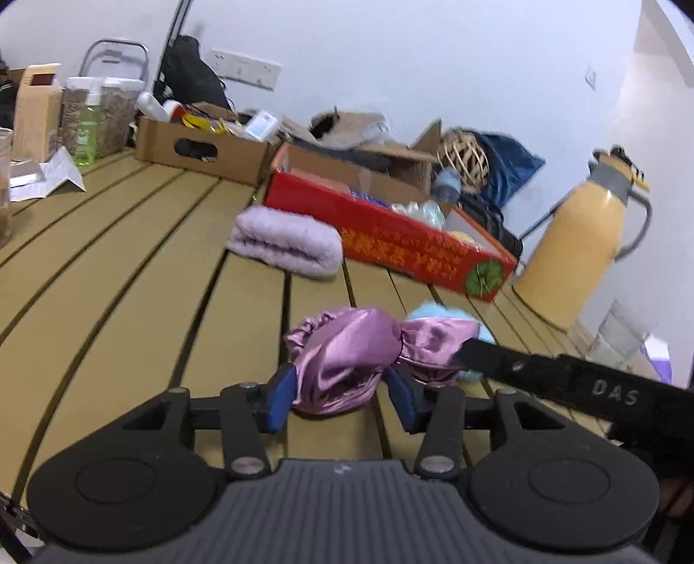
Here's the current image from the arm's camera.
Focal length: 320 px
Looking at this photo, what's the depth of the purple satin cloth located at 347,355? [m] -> 0.15 meters
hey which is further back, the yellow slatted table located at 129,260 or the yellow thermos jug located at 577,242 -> the yellow thermos jug
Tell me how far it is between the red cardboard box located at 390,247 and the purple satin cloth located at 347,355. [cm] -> 23 centimeters
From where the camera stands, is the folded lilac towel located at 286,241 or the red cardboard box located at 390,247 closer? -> the folded lilac towel
